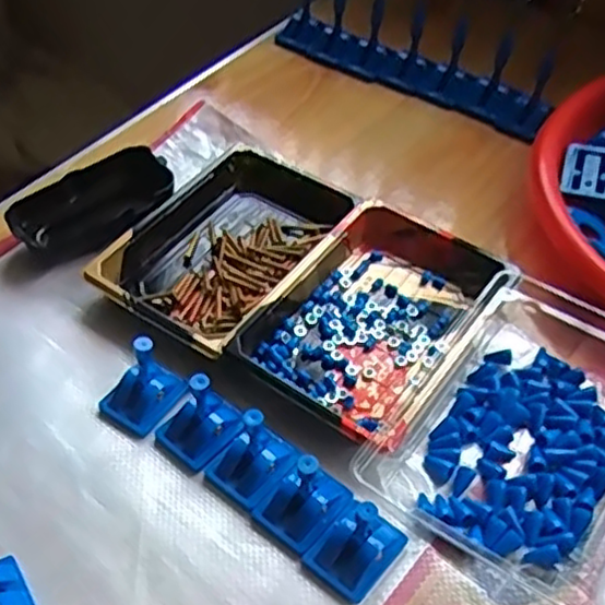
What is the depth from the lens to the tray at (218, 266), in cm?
48.1
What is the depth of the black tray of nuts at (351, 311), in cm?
43.3
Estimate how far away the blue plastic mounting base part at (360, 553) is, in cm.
35.6
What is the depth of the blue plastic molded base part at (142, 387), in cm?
40.0
